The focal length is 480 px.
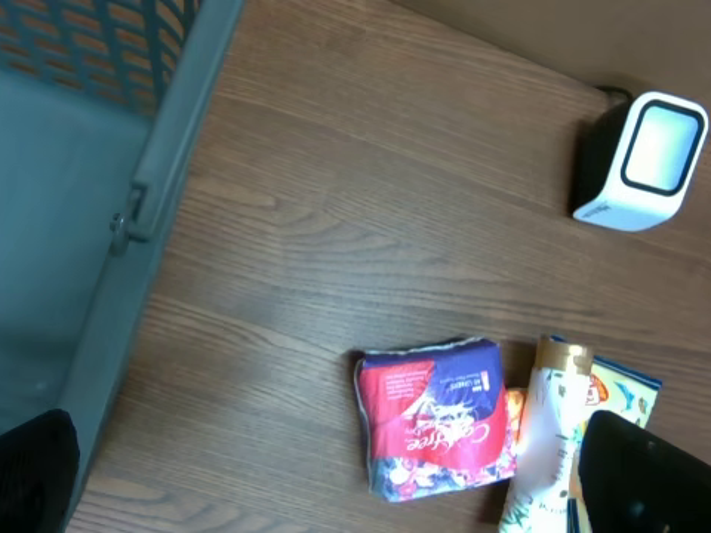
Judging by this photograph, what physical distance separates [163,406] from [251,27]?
0.380m

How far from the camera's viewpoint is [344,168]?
488 mm

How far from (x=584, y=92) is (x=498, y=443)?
40.9 cm

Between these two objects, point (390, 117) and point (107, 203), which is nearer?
point (107, 203)

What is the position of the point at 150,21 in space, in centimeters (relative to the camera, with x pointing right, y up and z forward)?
(-12.8, 15.3, 29.0)

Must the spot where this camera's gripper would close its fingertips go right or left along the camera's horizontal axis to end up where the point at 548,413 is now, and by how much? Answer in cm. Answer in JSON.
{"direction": "right", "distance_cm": 18.0}

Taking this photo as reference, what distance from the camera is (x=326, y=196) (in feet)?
1.572

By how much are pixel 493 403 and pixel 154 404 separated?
0.300 m

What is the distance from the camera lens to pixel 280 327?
1.479 ft

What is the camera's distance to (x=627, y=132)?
0.483 meters

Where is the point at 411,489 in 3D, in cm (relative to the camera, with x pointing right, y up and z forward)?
(4.6, -18.8, 40.7)

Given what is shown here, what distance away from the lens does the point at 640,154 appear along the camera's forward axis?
0.488 m

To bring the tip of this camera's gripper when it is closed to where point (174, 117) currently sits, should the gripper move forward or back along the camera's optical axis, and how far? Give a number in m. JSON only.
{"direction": "forward", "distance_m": 0.080}

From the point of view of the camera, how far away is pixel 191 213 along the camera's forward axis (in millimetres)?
443

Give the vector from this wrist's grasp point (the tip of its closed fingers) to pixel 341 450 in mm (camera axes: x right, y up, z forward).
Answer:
(-6, -139, 356)

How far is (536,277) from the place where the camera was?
0.527 metres

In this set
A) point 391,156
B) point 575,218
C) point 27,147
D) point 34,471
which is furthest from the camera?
point 575,218

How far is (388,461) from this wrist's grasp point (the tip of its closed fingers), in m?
0.338

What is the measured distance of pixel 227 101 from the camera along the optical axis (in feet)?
1.529

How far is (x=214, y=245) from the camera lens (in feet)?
1.459

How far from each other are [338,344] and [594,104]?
16.10 inches

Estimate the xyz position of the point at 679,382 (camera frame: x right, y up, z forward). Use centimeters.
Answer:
(35.6, -12.9, 55.4)

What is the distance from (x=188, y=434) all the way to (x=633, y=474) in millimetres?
406

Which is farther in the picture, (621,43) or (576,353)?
(621,43)

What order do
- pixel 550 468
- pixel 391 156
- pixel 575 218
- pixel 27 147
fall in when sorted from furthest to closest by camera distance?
pixel 575 218, pixel 391 156, pixel 550 468, pixel 27 147

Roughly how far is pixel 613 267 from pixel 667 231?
3.42 inches
